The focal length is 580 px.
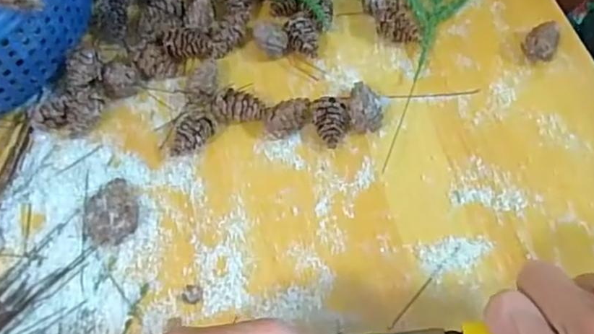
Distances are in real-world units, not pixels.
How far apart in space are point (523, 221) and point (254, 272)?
0.556ft

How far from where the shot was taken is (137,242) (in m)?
0.374

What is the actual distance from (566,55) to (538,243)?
15.0cm

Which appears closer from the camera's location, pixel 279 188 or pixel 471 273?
pixel 471 273

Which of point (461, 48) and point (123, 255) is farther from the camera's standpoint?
point (461, 48)

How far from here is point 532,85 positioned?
396mm

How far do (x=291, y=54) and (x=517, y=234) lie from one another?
0.203 m

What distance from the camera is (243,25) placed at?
43.7 centimetres

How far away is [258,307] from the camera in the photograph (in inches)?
13.70

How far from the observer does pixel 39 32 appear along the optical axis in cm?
38.7

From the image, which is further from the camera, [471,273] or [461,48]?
[461,48]

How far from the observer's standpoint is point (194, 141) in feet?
1.275

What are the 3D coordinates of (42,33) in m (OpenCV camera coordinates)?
(-0.170, -0.090, 0.392)

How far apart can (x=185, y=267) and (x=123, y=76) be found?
14.7 centimetres

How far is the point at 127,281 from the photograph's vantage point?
0.364 metres

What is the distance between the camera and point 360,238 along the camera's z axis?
0.360 metres

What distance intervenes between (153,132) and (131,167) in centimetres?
3.0

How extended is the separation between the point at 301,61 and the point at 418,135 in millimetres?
105

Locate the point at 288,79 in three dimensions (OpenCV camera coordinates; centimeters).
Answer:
(-0.6, -6.4, 42.0)

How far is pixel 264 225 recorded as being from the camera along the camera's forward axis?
37.2 centimetres

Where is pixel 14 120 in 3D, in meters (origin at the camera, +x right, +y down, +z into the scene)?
(-0.204, -0.034, 0.430)
